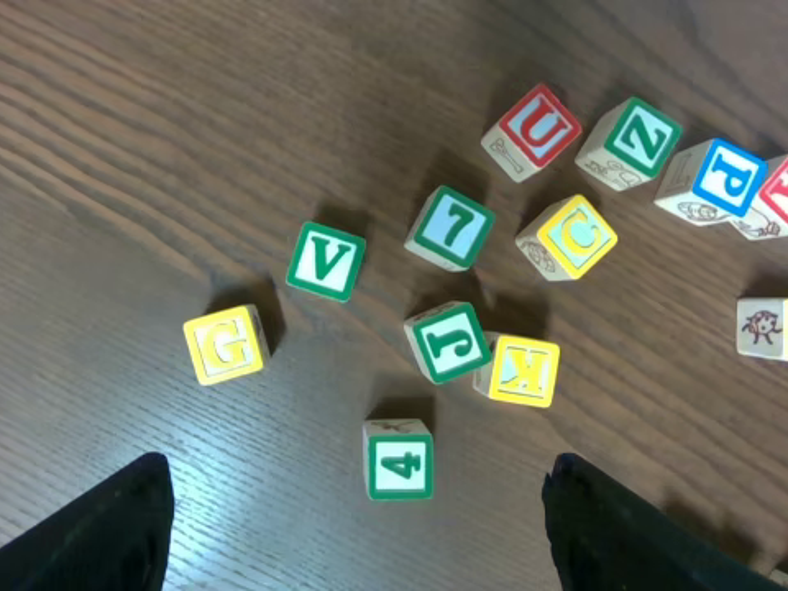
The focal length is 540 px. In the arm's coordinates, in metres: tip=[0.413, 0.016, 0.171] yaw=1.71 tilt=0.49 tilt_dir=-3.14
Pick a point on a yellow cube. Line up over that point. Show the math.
Yellow cube: at (225, 334)
Spot straight below the gripper: (327, 371)
Offset right in the image: about -0.047 m
Offset up in the image: about 0.021 m
Image right, in the arm's axes = (cos(yaw), sin(yaw)) = (cos(1.71), sin(1.71)) = (-0.139, 0.990)
Image up, in the arm's axes = (-sin(yaw), cos(yaw)) = (-0.990, -0.139)
Move = offset right * image right + offset up * image up = -0.047 * (-0.139, 0.990) + 0.021 * (-0.990, -0.139) = (-0.014, -0.049) m
New position = tip + move = (0.413, 0.016) + (-0.014, -0.049) = (0.399, -0.033) m
Distance to move = sqrt((-0.014)^2 + (-0.049)^2) = 0.051 m
Lined up before moving (within 0.02 m)? 0.051 >= 0.02, so no
